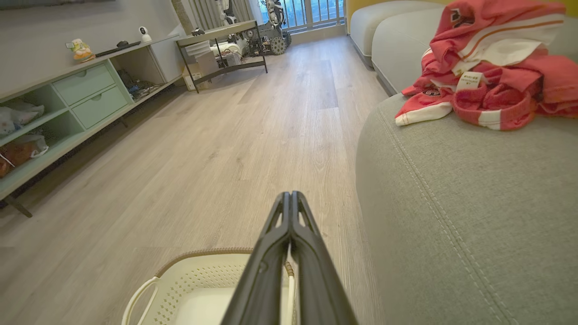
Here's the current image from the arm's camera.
- Edge to edge, how wide is the pale green low cabinet? Use a full sentence.
- The pale green low cabinet is approximately 0.138 metres in width.
- I want the one farther from the camera, the metal rack or the pale green low cabinet. Use a full sentence.
- Of the metal rack and the pale green low cabinet, the more remote from the camera is the metal rack.
- whats closer to the camera the basket or the seat
Use a full sentence.
- Comparing the basket and the seat, the smaller distance from the camera belongs to the seat.
